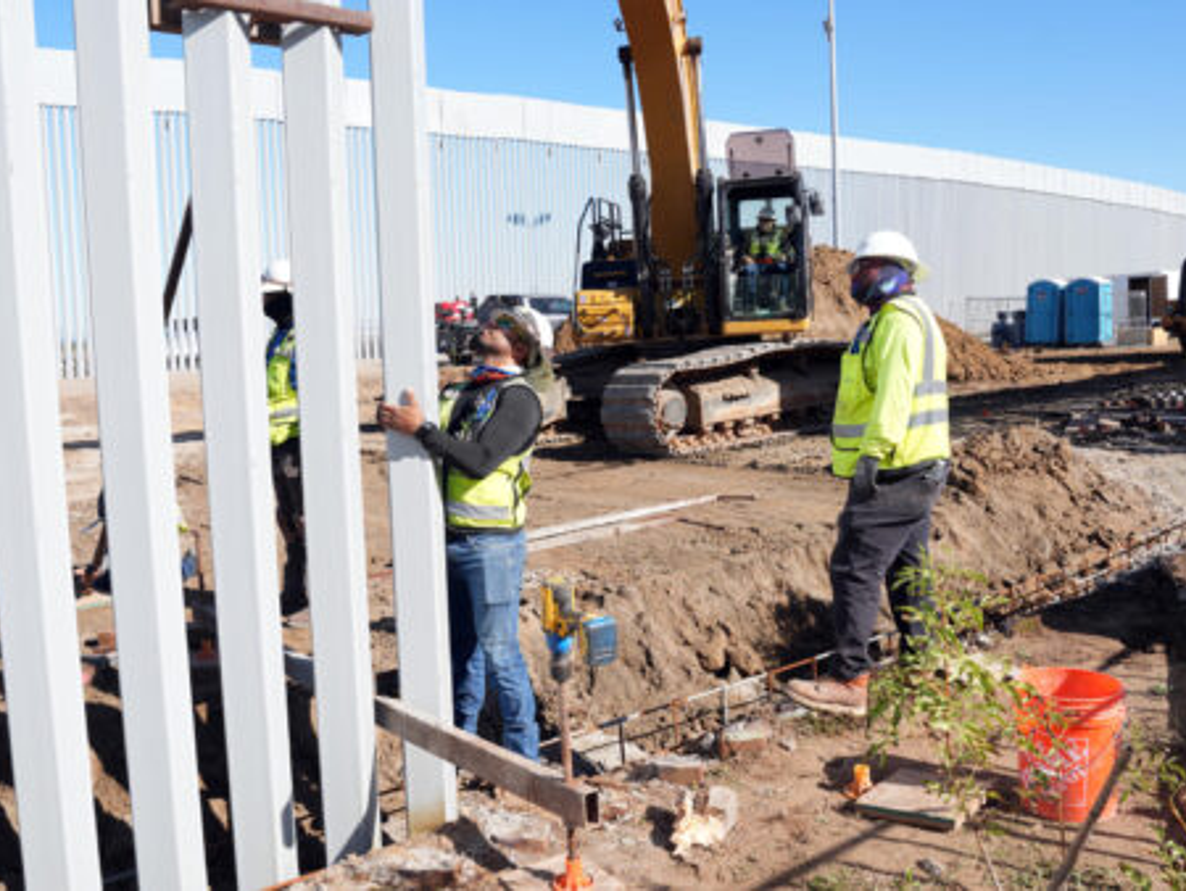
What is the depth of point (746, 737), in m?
4.699
